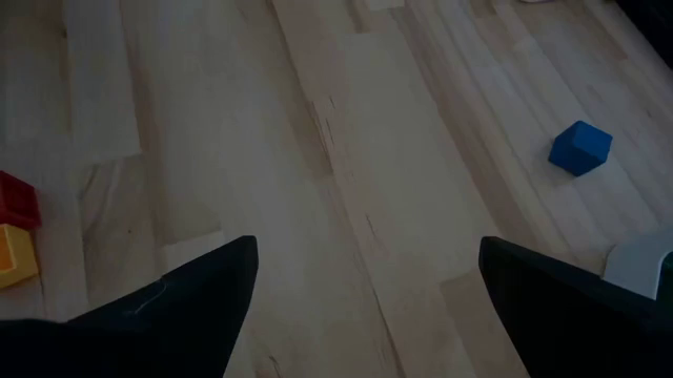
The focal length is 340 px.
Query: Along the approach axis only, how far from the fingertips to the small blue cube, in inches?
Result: 6.8 inches
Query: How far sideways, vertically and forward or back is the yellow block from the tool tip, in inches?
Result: left: 8.3 inches, then down: 2.1 inches, then forward: 3.4 inches
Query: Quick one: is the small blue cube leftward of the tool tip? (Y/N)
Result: N
